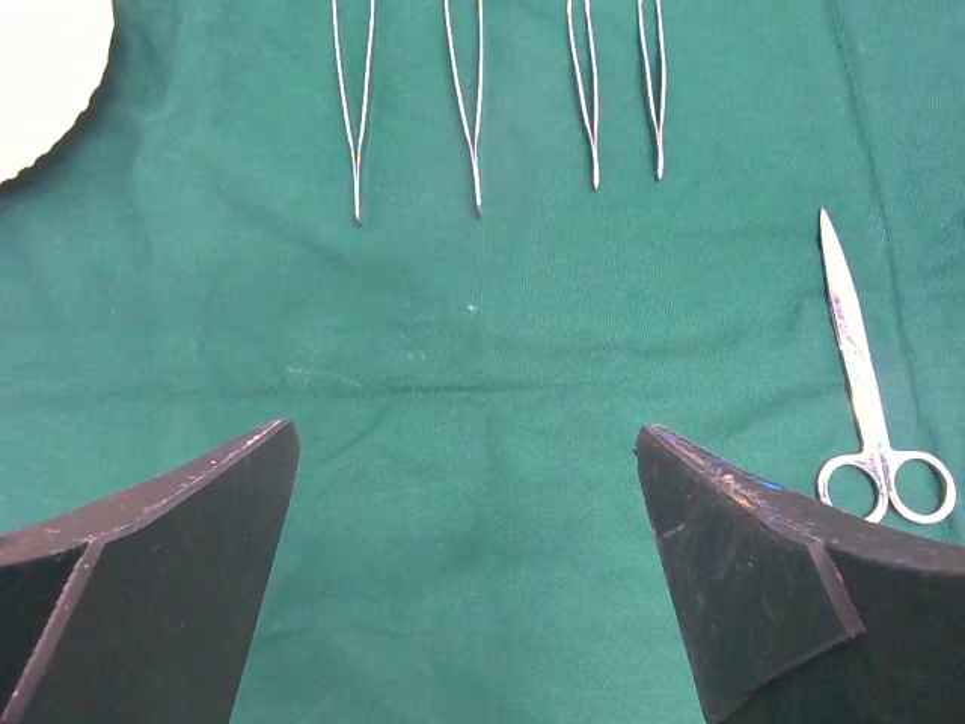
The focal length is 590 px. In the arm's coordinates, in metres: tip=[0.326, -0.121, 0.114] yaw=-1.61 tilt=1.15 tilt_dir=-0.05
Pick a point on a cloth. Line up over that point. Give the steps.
Cloth: pixel (468, 368)
Where the gripper would land: (463, 473)
Offset right in the image: about 0.001 m
Offset up in the image: about 0.042 m
Image right, in the arm's axes = (cos(yaw), sin(yaw)) = (cos(-1.61), sin(-1.61)) = (-0.039, -0.999)
Image up, in the arm's axes = (-sin(yaw), cos(yaw)) = (0.999, -0.039)
Move = offset right * image right + offset up * image up = 0.001 * (-0.039, -0.999) + 0.042 * (0.999, -0.039) = (0.042, -0.003) m
New position = tip + move = (0.326, -0.121) + (0.042, -0.003) = (0.368, -0.124) m
Length of the move = sqrt(0.042^2 + (-0.003)^2) = 0.042 m
Lined up to begin with (within 0.02 m)? 0.042 >= 0.02, so no
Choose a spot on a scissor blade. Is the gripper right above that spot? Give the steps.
Scissor blade: pixel (842, 297)
Where the gripper would land: (463, 473)
Offset right in the image: about 0.160 m
Offset up in the image: about 0.072 m
Image right, in the arm's axes = (cos(yaw), sin(yaw)) = (cos(-1.61), sin(-1.61)) = (-0.039, -0.999)
Image up, in the arm's axes = (-sin(yaw), cos(yaw)) = (0.999, -0.039)
Move = offset right * image right + offset up * image up = 0.160 * (-0.039, -0.999) + 0.072 * (0.999, -0.039) = (0.066, -0.163) m
New position = tip + move = (0.326, -0.121) + (0.066, -0.163) = (0.392, -0.284) m
Length of the move = sqrt(0.066^2 + (-0.163)^2) = 0.176 m
Lined up (within 0.02 m)? 0.176 >= 0.02, so no
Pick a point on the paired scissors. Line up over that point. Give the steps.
Paired scissors: pixel (879, 460)
Where the gripper would land: (463, 473)
Offset right in the image: about 0.166 m
Offset up in the image: about 0.005 m
Image right, in the arm's axes = (cos(yaw), sin(yaw)) = (cos(-1.61), sin(-1.61)) = (-0.039, -0.999)
Image up, in the arm's axes = (-sin(yaw), cos(yaw)) = (0.999, -0.039)
Move = offset right * image right + offset up * image up = 0.166 * (-0.039, -0.999) + 0.005 * (0.999, -0.039) = (-0.001, -0.166) m
New position = tip + move = (0.326, -0.121) + (-0.001, -0.166) = (0.325, -0.287) m
Length of the move = sqrt((-0.001)^2 + (-0.166)^2) = 0.166 m
Lined up to begin with (within 0.02 m)? 0.166 >= 0.02, so no
